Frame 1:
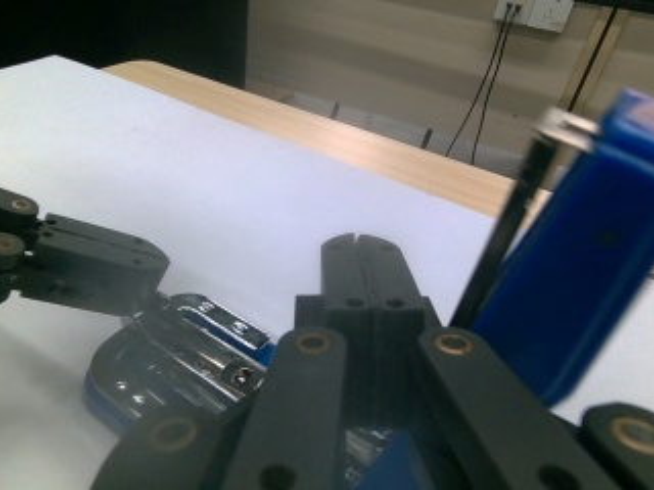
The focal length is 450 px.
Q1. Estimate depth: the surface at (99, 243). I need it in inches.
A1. Approximately 5.5 in

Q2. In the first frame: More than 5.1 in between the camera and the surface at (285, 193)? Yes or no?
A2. Yes

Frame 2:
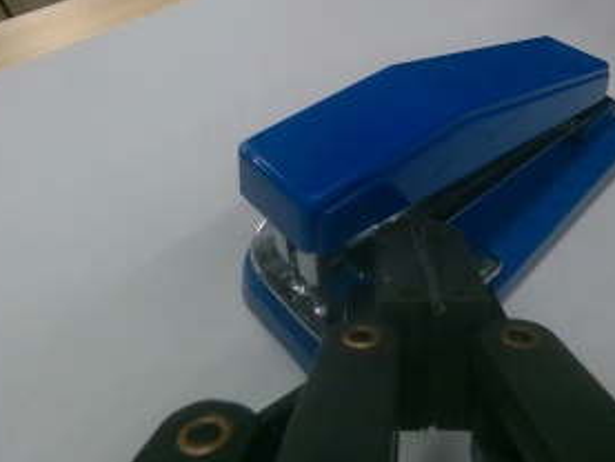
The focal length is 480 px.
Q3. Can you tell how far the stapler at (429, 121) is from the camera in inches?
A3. Approximately 3.1 in

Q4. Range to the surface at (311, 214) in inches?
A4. Approximately 2.7 in

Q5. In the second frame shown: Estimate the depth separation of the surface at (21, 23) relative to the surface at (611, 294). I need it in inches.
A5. Approximately 7.0 in

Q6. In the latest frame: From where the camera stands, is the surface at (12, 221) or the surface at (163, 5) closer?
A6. The surface at (12, 221)

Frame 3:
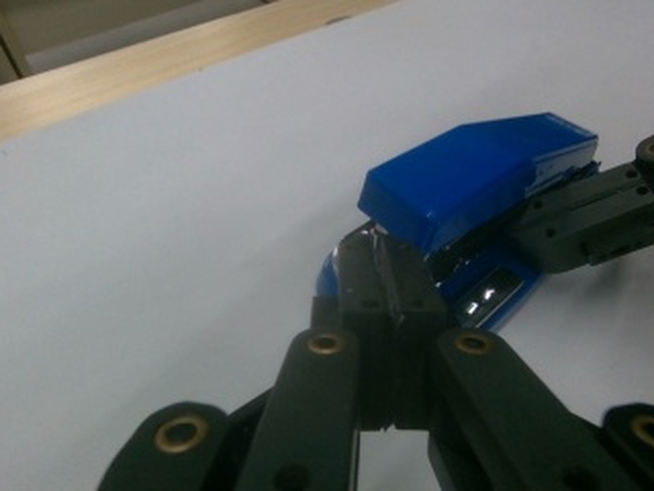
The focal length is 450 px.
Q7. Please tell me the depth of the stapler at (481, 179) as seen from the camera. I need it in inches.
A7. Approximately 4.6 in

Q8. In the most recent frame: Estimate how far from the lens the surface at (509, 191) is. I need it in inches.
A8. Approximately 4.9 in

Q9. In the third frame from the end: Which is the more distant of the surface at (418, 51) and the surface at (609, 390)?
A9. The surface at (418, 51)

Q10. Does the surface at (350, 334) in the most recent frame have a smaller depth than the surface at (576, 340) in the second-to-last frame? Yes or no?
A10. Yes

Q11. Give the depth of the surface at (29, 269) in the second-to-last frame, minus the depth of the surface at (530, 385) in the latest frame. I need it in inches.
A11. 3.6 in

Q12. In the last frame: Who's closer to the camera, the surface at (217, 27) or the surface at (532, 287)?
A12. The surface at (532, 287)

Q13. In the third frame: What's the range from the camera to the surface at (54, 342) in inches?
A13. Approximately 5.6 in

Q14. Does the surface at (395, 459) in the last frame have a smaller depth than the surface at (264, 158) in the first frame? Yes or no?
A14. Yes

